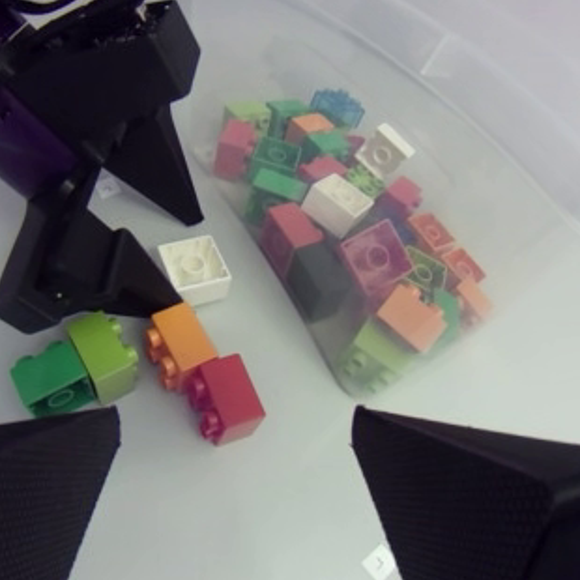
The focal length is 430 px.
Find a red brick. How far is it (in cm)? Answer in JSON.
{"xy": [227, 397], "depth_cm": 17.8}
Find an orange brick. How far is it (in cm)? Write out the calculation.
Location: (180, 343)
Edges: (158, 315), (192, 372)
Size in pixels = sqrt((192 - 158)^2 + (372 - 315)^2) = 66 px
Actual size ≈ 3.1 cm
Distance = focal length * actual size / size in pixels = 430 * 3.1 / 66 = 20.2 cm
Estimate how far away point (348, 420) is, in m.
0.216
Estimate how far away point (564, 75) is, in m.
0.334
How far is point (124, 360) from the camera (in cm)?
17.9
